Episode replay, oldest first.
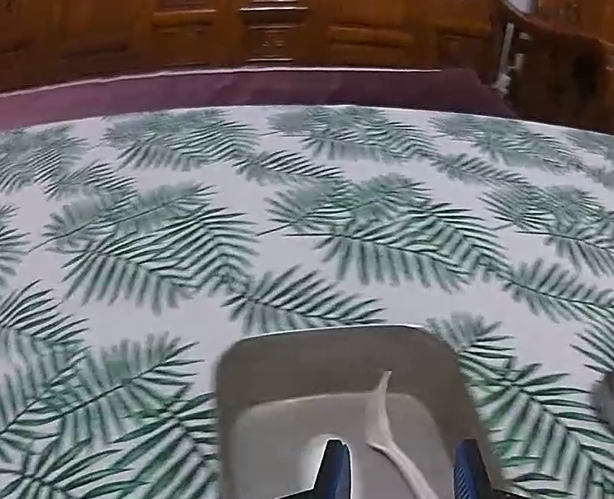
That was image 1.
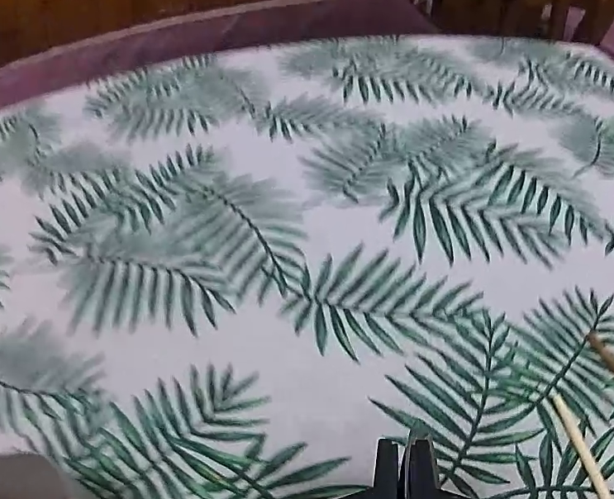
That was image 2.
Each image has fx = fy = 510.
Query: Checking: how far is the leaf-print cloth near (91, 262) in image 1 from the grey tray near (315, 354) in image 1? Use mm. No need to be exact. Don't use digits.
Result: two hundred twenty-eight millimetres
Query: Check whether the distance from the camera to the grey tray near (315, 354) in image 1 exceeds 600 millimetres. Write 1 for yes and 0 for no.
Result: 0
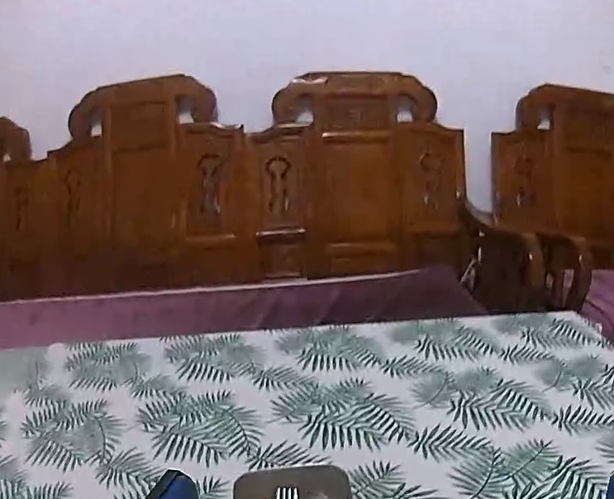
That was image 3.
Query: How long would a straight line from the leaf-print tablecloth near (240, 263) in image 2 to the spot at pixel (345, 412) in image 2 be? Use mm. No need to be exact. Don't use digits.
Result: one hundred sixteen millimetres
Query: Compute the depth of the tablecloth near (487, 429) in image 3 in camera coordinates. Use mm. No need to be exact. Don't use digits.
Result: six hundred twenty-five millimetres
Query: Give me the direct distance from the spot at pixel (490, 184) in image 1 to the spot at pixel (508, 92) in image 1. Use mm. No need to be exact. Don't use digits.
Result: seven hundred thirty-three millimetres
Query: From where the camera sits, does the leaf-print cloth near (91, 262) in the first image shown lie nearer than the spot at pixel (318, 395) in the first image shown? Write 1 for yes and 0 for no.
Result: 0
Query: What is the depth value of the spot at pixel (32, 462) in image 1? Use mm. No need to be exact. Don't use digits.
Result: two hundred forty-seven millimetres
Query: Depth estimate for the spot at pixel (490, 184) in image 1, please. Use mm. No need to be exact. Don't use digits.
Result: five hundred nineteen millimetres
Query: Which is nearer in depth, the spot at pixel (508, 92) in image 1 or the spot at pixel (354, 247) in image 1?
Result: the spot at pixel (354, 247) in image 1
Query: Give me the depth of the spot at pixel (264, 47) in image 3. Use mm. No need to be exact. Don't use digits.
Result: one thousand five hundred seventy-eight millimetres
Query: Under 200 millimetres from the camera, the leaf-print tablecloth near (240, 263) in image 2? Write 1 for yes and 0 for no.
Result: 0
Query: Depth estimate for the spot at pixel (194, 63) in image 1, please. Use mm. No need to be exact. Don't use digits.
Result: one thousand two hundred seventeen millimetres
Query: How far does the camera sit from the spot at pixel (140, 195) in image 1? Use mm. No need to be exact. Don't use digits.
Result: four hundred seventy-seven millimetres
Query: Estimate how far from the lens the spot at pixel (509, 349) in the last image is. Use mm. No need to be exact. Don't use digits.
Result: eight hundred forty-two millimetres
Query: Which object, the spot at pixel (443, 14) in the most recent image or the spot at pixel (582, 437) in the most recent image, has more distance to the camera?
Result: the spot at pixel (443, 14) in the most recent image
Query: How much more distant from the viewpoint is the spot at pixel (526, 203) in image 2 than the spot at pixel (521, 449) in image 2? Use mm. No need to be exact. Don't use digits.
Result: one hundred twenty-seven millimetres
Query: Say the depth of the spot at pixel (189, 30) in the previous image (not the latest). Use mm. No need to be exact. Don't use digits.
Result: nine hundred sixty millimetres
